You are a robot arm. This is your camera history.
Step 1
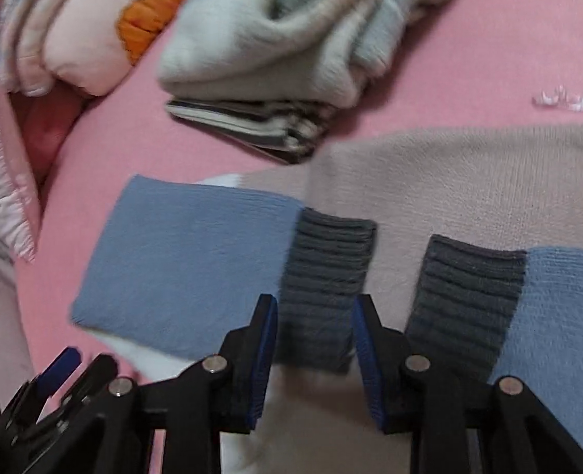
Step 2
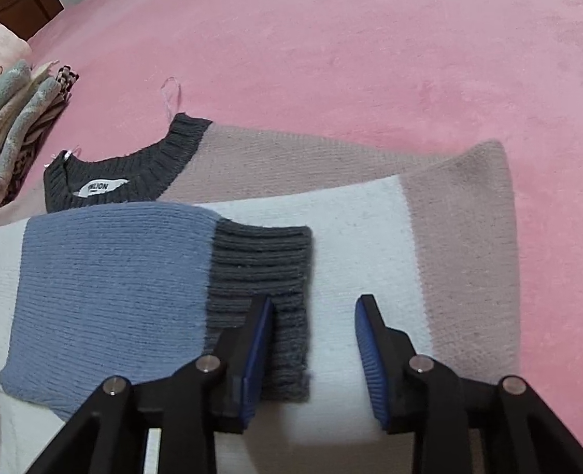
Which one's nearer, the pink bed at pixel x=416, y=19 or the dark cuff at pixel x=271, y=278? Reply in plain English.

It looks like the dark cuff is nearer.

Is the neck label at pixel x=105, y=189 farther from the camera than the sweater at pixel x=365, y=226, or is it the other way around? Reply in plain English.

I think the neck label.

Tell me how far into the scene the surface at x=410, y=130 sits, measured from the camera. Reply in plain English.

The depth is 5.8 inches.

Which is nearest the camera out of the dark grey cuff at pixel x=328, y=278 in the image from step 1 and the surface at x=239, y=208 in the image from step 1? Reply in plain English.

Going with the dark grey cuff at pixel x=328, y=278 in the image from step 1.

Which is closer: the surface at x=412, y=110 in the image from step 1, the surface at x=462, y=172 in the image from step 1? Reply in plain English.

It's the surface at x=462, y=172 in the image from step 1.

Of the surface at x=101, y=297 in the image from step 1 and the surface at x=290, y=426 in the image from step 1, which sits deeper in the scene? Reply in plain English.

That's the surface at x=101, y=297 in the image from step 1.

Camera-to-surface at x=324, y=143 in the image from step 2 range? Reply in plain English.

6.1 inches or so.

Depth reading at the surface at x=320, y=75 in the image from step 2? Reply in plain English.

7.3 inches, roughly.

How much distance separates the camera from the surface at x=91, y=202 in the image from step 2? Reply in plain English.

Looks like 7.0 inches.

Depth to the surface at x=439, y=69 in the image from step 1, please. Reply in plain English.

Somewhere near 6.6 inches.

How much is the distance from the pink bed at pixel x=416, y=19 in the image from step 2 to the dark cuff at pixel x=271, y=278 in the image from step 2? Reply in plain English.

About 9.0 inches, straight-line.

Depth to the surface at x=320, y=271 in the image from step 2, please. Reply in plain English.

Maybe 4.9 inches.

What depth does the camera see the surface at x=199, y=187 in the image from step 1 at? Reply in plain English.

Approximately 8.0 inches.

